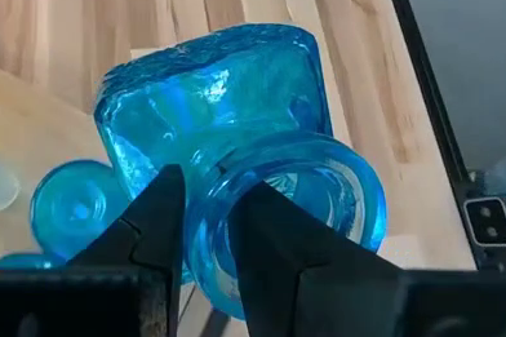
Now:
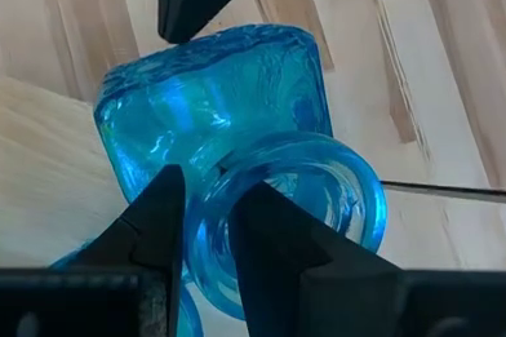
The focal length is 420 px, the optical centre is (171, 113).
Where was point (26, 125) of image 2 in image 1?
[55, 124]
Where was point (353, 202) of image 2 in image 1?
moved
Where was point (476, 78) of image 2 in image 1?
[368, 147]
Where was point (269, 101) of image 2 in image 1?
moved
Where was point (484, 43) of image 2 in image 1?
[376, 124]
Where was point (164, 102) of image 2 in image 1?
moved
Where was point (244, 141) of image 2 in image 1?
moved
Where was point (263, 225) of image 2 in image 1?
on the gripper
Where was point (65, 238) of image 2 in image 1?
hidden
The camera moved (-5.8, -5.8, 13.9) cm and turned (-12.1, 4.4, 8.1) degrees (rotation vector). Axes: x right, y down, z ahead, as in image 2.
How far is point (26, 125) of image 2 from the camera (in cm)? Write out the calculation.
Match in image 1: (55, 124)
Lens distortion: small
Without the rotation = (55, 124) rotated by (12.1, -4.4, -8.1) degrees = (14, 53)
Parallax in y = 53 − 125 = -72 px
Pixels from centre = 53 − 113 = -60 px
Depth = (focal length × move down − pixels from centre × move ahead) ÷ parallax = (420 × (-5.8) − (-60) × 13.9) ÷ (-72) = (-2436 − (-834)) ÷ (-72) = -1602 ÷ (-72) = 22.2 cm
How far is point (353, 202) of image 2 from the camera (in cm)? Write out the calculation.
Match in image 1: it moved, so can't triangulate
Depth ≈ 10.0 cm
